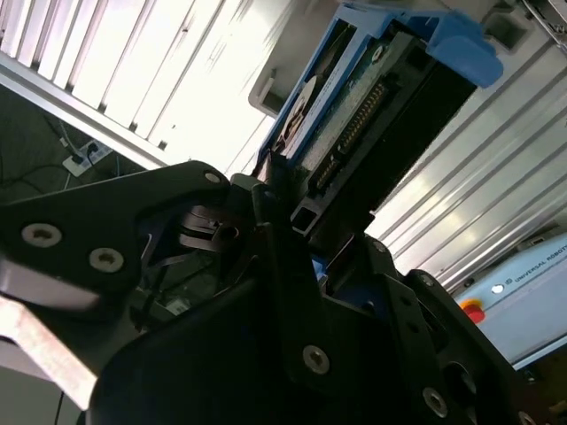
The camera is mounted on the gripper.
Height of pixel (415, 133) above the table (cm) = 30.7
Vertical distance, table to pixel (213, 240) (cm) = 32.1
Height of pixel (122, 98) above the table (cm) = 0.0
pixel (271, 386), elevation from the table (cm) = 37.3
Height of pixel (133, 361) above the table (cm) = 37.5
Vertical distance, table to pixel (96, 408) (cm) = 38.3
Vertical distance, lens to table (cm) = 41.0
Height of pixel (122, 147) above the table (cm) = 0.0
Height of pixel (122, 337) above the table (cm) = 36.7
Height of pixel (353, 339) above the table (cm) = 35.5
